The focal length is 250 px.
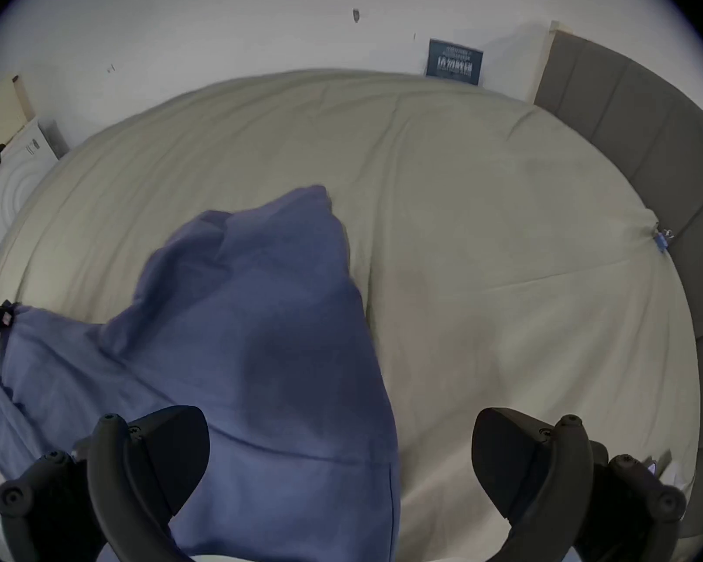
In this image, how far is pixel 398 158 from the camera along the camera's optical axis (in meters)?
0.24

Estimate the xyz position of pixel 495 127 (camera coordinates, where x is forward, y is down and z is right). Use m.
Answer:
(0.305, -0.246, 0.230)

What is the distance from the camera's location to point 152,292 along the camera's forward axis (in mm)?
160

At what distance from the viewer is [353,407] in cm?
12.6

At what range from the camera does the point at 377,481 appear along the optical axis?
0.341 ft

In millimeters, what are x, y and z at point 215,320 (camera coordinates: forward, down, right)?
(170, 29, -104)

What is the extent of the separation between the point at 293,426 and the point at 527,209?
0.27m

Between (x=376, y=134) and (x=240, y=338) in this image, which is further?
(x=376, y=134)

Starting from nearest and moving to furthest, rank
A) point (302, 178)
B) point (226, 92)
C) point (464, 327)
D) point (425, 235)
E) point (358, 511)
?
point (358, 511) < point (464, 327) < point (425, 235) < point (302, 178) < point (226, 92)

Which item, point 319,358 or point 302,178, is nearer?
point 319,358

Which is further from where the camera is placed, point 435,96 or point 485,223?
point 435,96

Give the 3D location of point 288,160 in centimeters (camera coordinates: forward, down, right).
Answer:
(24.0, -12.9, -6.5)

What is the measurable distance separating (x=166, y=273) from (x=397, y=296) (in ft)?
0.61

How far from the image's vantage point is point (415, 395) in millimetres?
127

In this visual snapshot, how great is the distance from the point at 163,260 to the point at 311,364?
155 millimetres

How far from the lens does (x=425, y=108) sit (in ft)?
1.08

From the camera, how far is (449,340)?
14.2 centimetres

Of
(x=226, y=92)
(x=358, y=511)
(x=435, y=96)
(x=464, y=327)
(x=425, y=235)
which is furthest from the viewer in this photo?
(x=226, y=92)

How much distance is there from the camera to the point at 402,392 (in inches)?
5.04

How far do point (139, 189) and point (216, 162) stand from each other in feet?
0.41

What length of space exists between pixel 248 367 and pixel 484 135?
0.40 meters

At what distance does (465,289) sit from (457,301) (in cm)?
1.2

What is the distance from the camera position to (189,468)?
7.2cm
